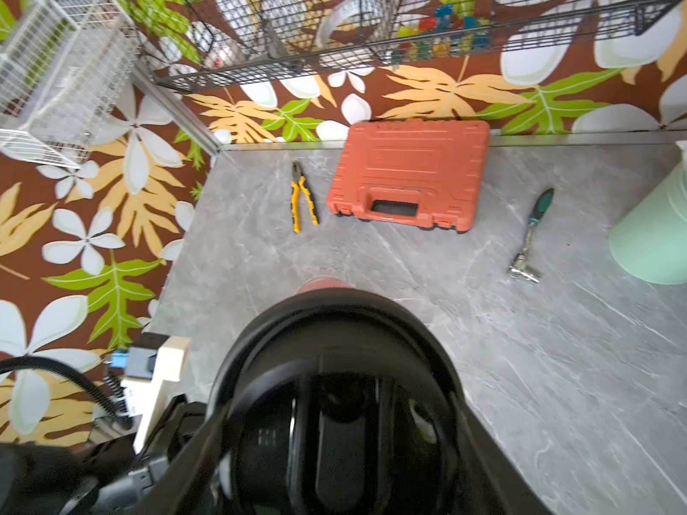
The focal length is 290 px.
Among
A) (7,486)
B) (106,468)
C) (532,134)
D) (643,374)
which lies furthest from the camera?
(532,134)

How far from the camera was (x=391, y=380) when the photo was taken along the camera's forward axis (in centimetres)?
8.0

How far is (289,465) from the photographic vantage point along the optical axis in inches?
3.16

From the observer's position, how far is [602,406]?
1.303 feet

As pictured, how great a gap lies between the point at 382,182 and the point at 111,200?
1.996ft

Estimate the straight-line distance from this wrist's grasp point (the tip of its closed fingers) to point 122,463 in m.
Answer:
0.275

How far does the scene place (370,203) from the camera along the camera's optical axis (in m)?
0.558

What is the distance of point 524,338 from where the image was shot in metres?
0.447

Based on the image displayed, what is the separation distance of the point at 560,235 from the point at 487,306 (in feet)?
0.502

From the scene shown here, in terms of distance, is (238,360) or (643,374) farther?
(643,374)

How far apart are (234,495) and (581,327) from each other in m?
0.507

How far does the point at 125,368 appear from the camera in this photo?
24.4 centimetres

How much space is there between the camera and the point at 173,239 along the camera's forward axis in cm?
78.6

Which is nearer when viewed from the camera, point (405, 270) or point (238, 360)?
point (238, 360)

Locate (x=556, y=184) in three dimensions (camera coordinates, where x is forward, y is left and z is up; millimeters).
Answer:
(502, -352, 113)

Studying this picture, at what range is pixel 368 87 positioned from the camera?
554 millimetres

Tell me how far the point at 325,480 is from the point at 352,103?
62.8 cm

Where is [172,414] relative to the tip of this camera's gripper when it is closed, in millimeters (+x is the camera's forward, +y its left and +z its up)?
(187, 168, -98)

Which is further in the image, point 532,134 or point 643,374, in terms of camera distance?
point 532,134

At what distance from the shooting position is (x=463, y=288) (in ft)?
1.627

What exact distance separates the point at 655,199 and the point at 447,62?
323mm

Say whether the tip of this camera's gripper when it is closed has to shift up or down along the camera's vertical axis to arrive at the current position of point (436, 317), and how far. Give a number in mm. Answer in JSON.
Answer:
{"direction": "down", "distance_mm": 43}

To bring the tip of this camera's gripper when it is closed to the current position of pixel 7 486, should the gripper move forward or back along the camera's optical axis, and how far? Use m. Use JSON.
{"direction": "forward", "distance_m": 0.087}

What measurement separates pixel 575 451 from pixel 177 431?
501 millimetres

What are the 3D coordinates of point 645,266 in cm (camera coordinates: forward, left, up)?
(40.5, -39.7, -1.1)

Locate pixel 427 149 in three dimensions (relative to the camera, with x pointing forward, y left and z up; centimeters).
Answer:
(53.5, -15.1, 18.3)

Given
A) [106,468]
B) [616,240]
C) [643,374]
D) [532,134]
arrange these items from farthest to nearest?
[532,134] > [616,240] > [643,374] > [106,468]
